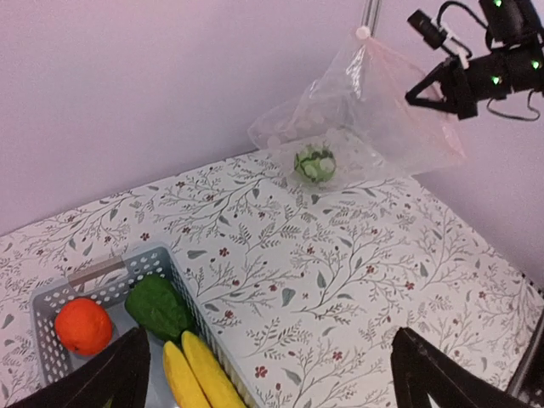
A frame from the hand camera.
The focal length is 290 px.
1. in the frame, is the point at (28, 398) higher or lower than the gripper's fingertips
lower
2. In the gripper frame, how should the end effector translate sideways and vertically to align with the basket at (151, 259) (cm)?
left by 16, down by 14
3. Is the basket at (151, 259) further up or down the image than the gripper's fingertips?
up
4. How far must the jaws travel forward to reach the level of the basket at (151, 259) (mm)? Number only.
228
